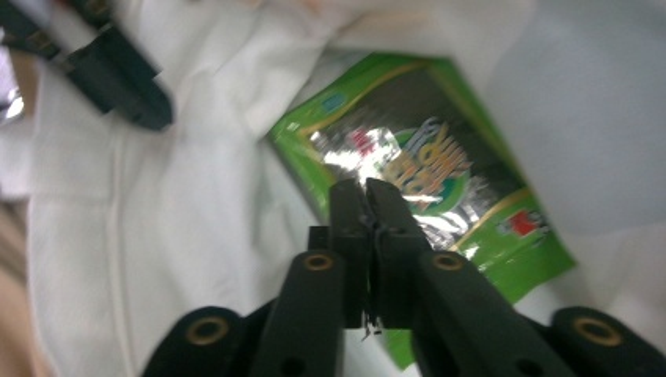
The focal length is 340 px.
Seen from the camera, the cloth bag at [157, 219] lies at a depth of 16.2 centimeters.
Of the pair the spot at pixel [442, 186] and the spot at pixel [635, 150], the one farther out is the spot at pixel [442, 186].
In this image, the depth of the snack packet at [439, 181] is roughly 17.6 centimeters.
